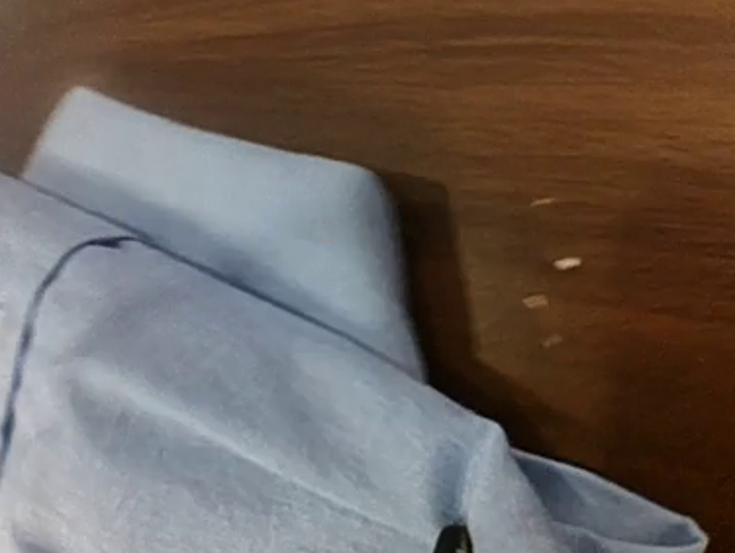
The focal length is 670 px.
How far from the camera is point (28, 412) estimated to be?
0.479 ft

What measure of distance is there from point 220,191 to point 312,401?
4.7 cm

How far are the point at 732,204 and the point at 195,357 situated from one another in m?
0.10

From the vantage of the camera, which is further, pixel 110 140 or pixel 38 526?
pixel 110 140

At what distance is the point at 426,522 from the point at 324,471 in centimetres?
2.0

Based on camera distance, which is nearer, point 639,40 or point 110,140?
point 639,40

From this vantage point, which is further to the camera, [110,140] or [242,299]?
[110,140]

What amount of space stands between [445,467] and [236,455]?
0.04m

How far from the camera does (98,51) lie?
0.722 ft

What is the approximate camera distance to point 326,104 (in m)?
0.15

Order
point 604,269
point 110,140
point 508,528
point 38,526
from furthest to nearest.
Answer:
point 110,140
point 38,526
point 604,269
point 508,528

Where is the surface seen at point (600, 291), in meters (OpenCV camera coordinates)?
(0.040, 0.003, 0.110)

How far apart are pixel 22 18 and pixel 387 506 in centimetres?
28.7

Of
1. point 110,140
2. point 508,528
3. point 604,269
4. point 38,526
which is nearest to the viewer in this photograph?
point 508,528

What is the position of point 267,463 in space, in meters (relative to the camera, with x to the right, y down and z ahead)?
(-0.018, 0.034, 0.117)

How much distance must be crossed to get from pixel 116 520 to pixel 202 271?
0.182 ft

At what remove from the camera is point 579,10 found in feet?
0.39

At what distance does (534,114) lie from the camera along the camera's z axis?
121 millimetres

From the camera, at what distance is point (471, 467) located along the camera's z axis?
0.10 m

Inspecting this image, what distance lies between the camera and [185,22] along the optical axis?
0.19m

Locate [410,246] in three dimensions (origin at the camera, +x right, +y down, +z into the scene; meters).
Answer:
(0.009, -0.006, 0.133)

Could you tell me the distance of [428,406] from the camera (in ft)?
0.34

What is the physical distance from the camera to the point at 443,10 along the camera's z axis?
5.35 inches
